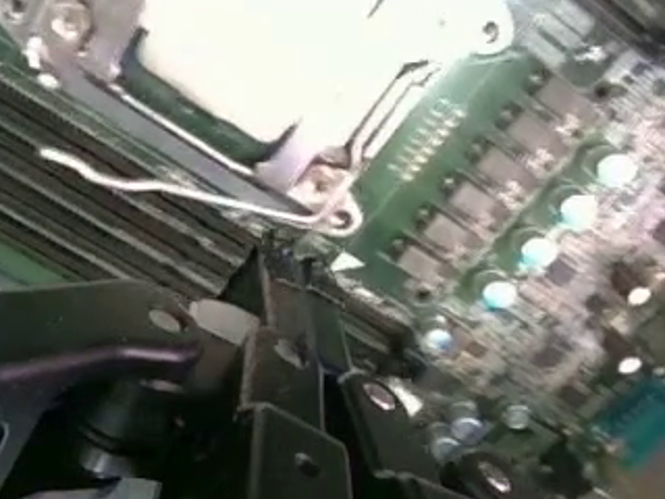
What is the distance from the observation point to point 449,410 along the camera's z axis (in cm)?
24.5

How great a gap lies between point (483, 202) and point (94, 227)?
9.8 centimetres

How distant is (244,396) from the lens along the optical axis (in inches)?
4.10

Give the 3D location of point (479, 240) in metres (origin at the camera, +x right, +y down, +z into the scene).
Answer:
(0.037, -0.002, 0.223)

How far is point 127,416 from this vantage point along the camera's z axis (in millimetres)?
103

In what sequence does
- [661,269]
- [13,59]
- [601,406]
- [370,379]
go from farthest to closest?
[601,406], [661,269], [13,59], [370,379]

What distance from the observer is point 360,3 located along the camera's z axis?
189mm

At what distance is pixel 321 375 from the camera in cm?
12.2

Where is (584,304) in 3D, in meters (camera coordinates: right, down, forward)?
(0.068, 0.016, 0.236)

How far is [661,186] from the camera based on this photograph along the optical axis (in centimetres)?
22.3

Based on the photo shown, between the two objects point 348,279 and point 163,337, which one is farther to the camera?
point 348,279

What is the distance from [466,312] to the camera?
234 mm

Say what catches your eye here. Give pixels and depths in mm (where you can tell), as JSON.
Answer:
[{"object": "thin wire locking lever", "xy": [169, 186]}, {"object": "cpu cover", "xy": [52, 21], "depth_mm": 184}]

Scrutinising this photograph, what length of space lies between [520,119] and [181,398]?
128 mm

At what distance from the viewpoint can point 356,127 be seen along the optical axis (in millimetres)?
203

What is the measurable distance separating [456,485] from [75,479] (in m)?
0.05

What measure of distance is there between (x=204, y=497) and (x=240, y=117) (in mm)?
118

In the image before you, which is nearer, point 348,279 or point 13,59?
point 13,59
